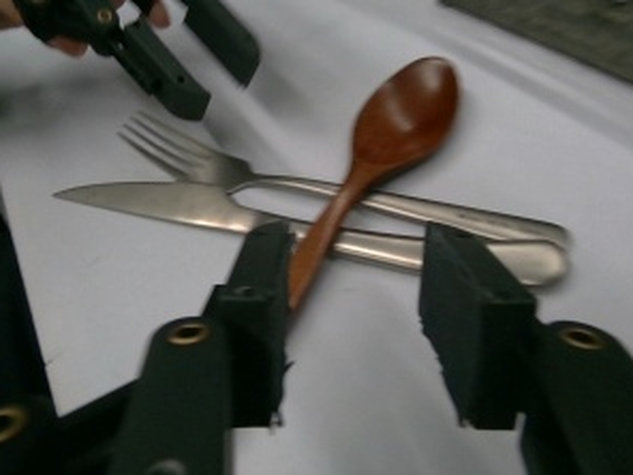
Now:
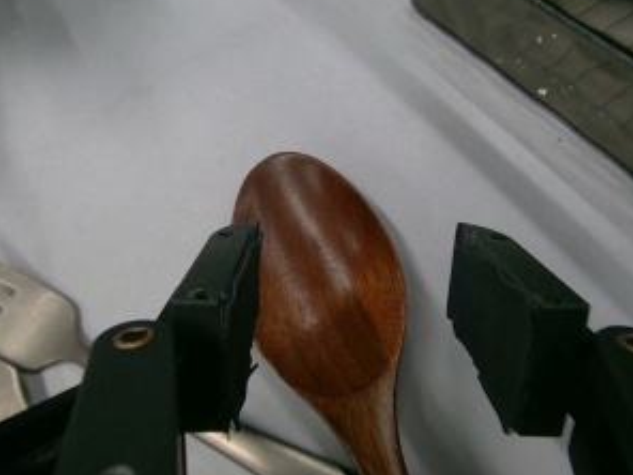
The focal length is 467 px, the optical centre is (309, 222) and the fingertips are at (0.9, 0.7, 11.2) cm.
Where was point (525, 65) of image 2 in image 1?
[513, 17]
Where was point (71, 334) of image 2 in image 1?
[248, 174]
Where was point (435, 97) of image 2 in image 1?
[459, 43]
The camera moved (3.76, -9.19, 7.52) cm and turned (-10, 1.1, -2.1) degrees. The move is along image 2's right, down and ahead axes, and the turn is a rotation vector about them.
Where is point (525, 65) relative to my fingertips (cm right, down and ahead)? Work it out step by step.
In image 1: (513, 17)
Lens distortion: small
Without the rotation = (513, 17) rotated by (10, -1.1, 2.1) degrees = (531, -78)
Disparity in y = -78 - 65 = -143 px
Pixels from centre = -78 - 222 = -300 px
Depth = (focal length · move down - pixels from centre · move ahead) / disparity = (467 · (-9.19) - (-300) · 7.52) / (-143) = (-4291.73 - (-2256)) / (-143) = -2035.73 / (-143) = 14.2 cm
Right of the camera = (x - centre x) · depth / focal length = (525 - 309) · 14.2 / 467 = 6.6 cm
Down from the camera = (y - centre y) · depth / focal length = (65 - 222) · 14.2 / 467 = -4.8 cm
Offset = (right, down, depth) - fingertips = (6.6, -4.8, 14.2) - (0.9, 0.7, 11.2) = (5.7, -5.5, 3.0) cm
Would the fingertips close on that exact spot? no
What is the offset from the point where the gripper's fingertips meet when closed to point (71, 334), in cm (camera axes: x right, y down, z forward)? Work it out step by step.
In image 1: (248, 174)
Lens distortion: small
Without the rotation = (248, 174) rotated by (10, -1.1, 2.1) degrees = (240, 87)
Disparity in y = 87 - 334 = -247 px
Pixels from centre = 87 - 222 = -135 px
Depth = (focal length · move down - pixels from centre · move ahead) / disparity = (467 · (-9.19) - (-135) · 7.52) / (-247) = (-4291.73 - (-1015.2)) / (-247) = -3276.53 / (-247) = 13.3 cm
Right of the camera = (x - centre x) · depth / focal length = (71 - 309) · 13.3 / 467 = -6.8 cm
Down from the camera = (y - centre y) · depth / focal length = (334 - 222) · 13.3 / 467 = 3.2 cm
Offset = (right, down, depth) - fingertips = (-6.8, 3.2, 13.3) - (0.9, 0.7, 11.2) = (-7.7, 2.5, 2.1) cm
Would the fingertips close on that exact spot? no
